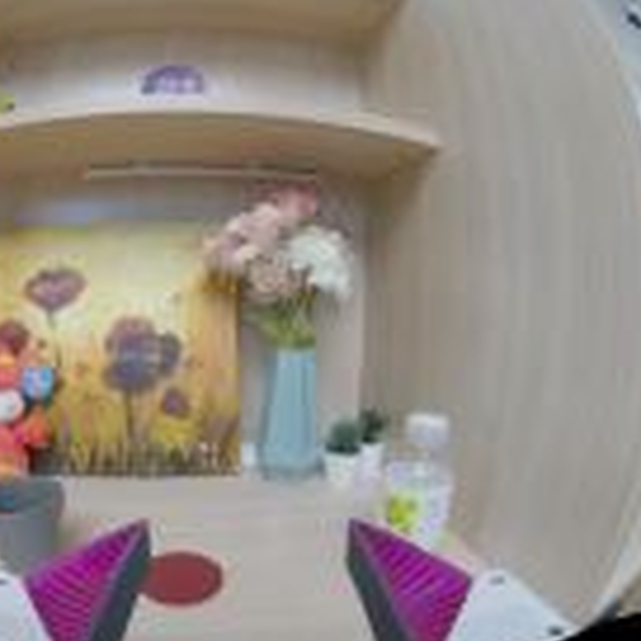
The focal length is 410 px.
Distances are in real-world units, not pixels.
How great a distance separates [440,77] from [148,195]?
504 mm

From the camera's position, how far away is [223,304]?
62.5 centimetres

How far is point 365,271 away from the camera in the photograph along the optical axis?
0.762 meters

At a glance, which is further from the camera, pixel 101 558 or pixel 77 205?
pixel 77 205

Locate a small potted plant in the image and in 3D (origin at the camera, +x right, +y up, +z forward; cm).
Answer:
(360, 450), at (6.6, -19.4, 60.6)

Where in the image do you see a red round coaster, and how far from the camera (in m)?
[181, 577], 0.338 m

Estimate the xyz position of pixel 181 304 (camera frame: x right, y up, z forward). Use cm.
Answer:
(-21.0, 2.8, 60.5)

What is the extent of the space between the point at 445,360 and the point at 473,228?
0.566ft

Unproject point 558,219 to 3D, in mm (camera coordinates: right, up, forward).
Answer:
(231, 101, 334)

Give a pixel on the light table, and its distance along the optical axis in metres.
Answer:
(256, 619), 0.294 metres

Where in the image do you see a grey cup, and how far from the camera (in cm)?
[25, 525], 24.5 cm

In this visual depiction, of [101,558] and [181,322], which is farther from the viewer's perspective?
[181,322]

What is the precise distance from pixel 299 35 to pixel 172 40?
0.248 m

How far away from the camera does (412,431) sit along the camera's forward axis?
346 mm

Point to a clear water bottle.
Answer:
(421,473)

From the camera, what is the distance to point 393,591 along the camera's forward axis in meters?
0.097

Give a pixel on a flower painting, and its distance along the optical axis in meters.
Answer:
(129, 351), 0.570 meters

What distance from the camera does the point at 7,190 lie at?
1.809 feet

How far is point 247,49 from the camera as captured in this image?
0.666 meters

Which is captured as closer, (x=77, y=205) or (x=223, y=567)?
(x=223, y=567)

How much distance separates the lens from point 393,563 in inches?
4.70

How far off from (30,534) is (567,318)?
512mm

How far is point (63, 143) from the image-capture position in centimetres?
45.2
